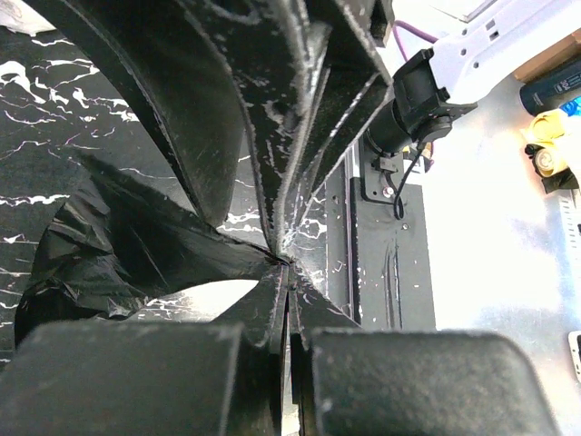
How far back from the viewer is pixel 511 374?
3.5cm

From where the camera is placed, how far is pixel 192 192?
136 millimetres

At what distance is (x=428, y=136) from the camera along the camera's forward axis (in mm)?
411

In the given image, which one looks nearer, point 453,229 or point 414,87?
point 414,87

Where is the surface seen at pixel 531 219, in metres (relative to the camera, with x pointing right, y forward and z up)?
(0.422, 0.617, 0.003)

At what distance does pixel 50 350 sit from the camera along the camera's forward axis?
3.7 cm

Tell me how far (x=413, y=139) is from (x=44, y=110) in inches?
16.20

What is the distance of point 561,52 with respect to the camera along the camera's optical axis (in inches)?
24.59

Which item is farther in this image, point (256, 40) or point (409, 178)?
point (409, 178)

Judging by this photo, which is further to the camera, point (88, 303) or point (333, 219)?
point (333, 219)

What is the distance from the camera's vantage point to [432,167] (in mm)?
548

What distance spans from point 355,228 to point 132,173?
0.272 m

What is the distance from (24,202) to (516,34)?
454 mm

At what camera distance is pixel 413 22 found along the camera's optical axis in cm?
61.9

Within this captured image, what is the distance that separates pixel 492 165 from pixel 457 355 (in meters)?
0.671

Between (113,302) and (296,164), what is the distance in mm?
291

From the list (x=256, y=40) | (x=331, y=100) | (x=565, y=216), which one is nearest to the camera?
(x=256, y=40)

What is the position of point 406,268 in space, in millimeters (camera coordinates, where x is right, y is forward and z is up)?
(153, 474, -63)

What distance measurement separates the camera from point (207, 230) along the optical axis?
0.376 metres

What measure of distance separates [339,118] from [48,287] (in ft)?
1.037

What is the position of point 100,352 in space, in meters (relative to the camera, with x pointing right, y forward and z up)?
(-0.020, 0.037, -0.014)

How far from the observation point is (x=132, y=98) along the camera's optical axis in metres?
0.109

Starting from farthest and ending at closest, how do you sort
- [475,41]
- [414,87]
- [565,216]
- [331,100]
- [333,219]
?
[565,216]
[333,219]
[414,87]
[475,41]
[331,100]
